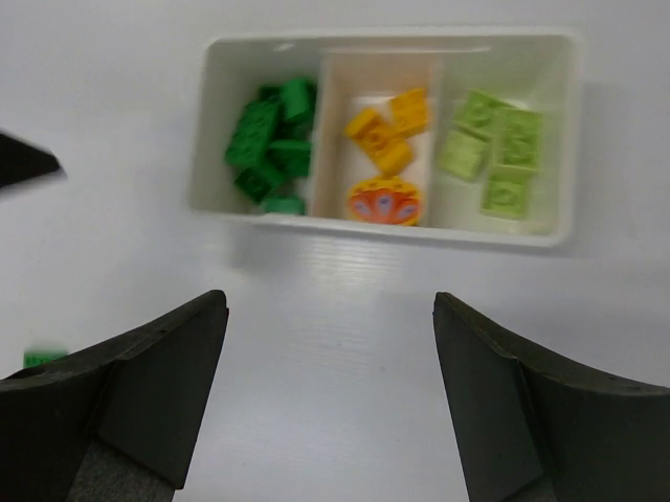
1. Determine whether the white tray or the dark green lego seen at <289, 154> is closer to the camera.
the white tray
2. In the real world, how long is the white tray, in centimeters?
about 26.6 centimetres
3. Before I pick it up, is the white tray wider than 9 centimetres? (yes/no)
yes
